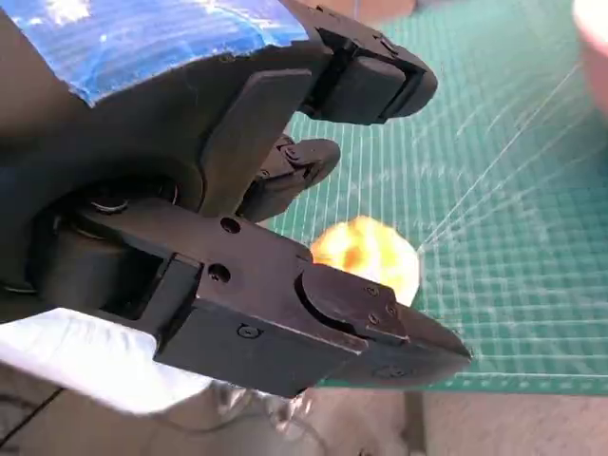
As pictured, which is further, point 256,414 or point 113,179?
point 256,414

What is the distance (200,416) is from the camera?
1.02 m

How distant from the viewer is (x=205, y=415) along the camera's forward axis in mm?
1020

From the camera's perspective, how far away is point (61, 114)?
4.9 centimetres

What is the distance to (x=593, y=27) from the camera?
0.629ft

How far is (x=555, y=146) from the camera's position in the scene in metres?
0.28

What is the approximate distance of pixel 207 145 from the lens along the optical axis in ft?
0.22

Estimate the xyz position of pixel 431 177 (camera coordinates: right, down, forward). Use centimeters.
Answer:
(10.5, -4.4, 30.4)

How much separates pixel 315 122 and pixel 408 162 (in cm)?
12.3

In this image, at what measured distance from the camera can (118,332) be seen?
55.8cm

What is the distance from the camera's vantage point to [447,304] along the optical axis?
0.799 ft

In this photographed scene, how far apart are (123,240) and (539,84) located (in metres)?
0.37

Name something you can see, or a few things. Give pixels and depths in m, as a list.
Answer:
- bun (368, 261): 0.225 m

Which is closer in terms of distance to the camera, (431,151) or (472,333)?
(472,333)

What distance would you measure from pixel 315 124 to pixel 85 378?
0.50m

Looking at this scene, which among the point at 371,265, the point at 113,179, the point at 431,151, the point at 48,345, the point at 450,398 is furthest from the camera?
the point at 450,398

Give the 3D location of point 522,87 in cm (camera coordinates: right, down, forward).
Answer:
(19.1, -12.4, 32.1)

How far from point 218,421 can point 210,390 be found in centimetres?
8.6
